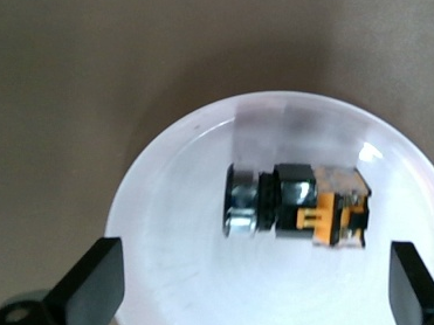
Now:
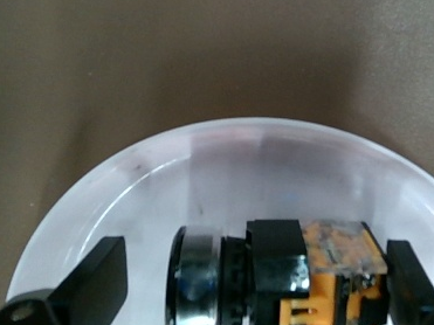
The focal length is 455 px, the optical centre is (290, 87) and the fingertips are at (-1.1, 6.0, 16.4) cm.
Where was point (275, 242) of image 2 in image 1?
[294, 177]
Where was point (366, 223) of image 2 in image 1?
[357, 168]
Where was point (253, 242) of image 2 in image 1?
[279, 176]
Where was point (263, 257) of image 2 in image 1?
[286, 183]
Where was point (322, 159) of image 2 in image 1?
[326, 121]
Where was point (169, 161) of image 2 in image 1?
[221, 122]
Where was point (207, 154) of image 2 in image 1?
[246, 117]
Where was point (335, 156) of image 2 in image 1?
[335, 119]
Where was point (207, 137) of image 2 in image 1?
[247, 105]
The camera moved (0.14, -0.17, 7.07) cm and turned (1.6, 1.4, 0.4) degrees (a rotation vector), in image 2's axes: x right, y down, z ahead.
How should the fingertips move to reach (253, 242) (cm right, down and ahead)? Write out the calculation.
In image 1: (279, 176)
Lens distortion: small
Without the rotation = (279, 176) rotated by (-1.6, -1.4, -0.4) degrees = (268, 189)
Shift in y = 189 − 242 = -53 px
Pixels from centre = 189 − 87 = 102 px
Depth = (focal length × move down − pixels from centre × move ahead) ÷ shift = (455 × (-0.17) − 102 × 7.07) ÷ (-53) = (-77.35 − 721.14) ÷ (-53) = -798.49 ÷ (-53) = 15.1 cm
Right of the camera = (x − centre x) × depth ÷ focal length = (253 − 290) × 15.1 ÷ 455 = -1.2 cm
Down from the camera = (y − centre y) × depth ÷ focal length = (242 − 87) × 15.1 ÷ 455 = 5.1 cm
Offset = (right, down, depth) − fingertips = (-1.2, 5.1, 15.1) − (-1.1, 6.0, 16.4) = (-0.1, -0.9, -1.3) cm
Between the fingers? yes
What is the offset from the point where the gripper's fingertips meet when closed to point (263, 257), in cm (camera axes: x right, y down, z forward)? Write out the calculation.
In image 1: (286, 183)
Lens distortion: small
Without the rotation = (286, 183) rotated by (-1.6, -1.4, -0.4) degrees = (276, 196)
Shift in y = 196 − 257 = -61 px
Pixels from centre = 196 − 87 = 109 px
Depth = (focal length × move down − pixels from centre × move ahead) ÷ shift = (455 × (-0.17) − 109 × 7.07) ÷ (-61) = (-77.35 − 770.63) ÷ (-61) = -847.98 ÷ (-61) = 13.9 cm
Right of the camera = (x − centre x) × depth ÷ focal length = (263 − 290) × 13.9 ÷ 455 = -0.8 cm
Down from the camera = (y − centre y) × depth ÷ focal length = (257 − 87) × 13.9 ÷ 455 = 5.2 cm
Offset = (right, down, depth) − fingertips = (-0.8, 5.2, 13.9) − (-1.1, 6.0, 16.4) = (0.3, -0.8, -2.5) cm
Between the fingers? maybe
